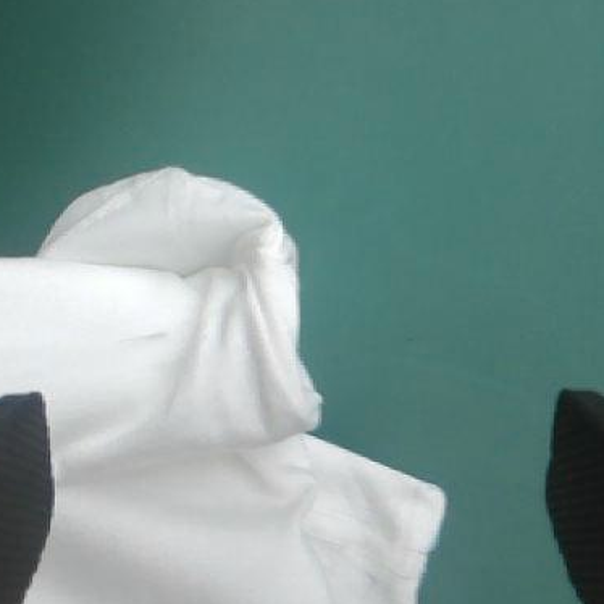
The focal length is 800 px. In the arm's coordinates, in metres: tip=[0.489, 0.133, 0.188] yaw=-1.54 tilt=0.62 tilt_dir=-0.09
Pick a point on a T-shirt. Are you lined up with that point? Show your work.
T-shirt: pixel (176, 327)
Spot straight below the gripper: (258, 446)
Gap right in the image ≈ -0.022 m
Gap up in the image ≈ 0.030 m
Image right, in the arm's axes = (cos(yaw), sin(yaw)) = (cos(-1.54), sin(-1.54)) = (0.031, -1.000)
Image up, in the arm's axes = (-sin(yaw), cos(yaw)) = (1.000, 0.031)
Move = gap right × image right + gap up × image up = -0.022 × (0.031, -1.000) + 0.030 × (1.000, 0.031) = (0.029, 0.023) m
Target = tip + move = (0.489, 0.133) + (0.029, 0.023) = (0.518, 0.156) m
Distance to move = √(0.029² + 0.023²) = 0.037 m
Lined up (within 0.02 m)? 0.037 ≥ 0.02, so no
